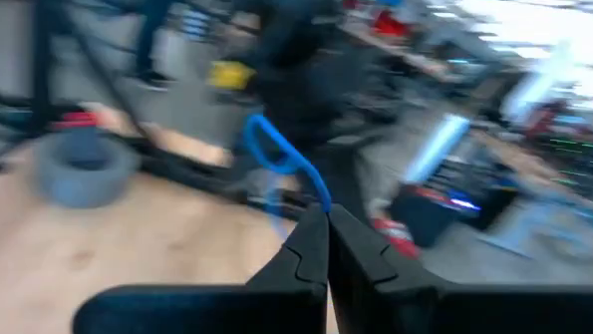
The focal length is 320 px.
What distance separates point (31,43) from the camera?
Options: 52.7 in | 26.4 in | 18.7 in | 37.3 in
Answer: 18.7 in
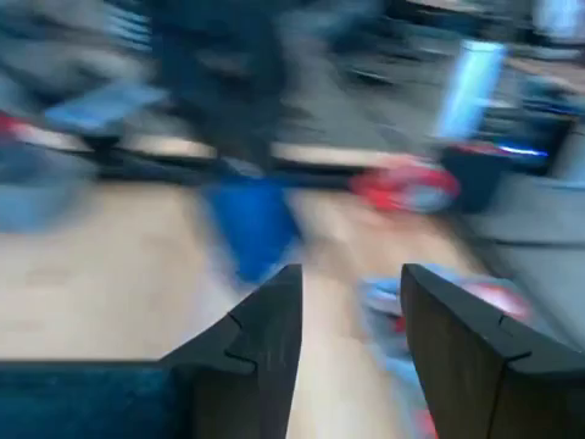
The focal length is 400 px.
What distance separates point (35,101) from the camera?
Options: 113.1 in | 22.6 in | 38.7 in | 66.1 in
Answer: 22.6 in
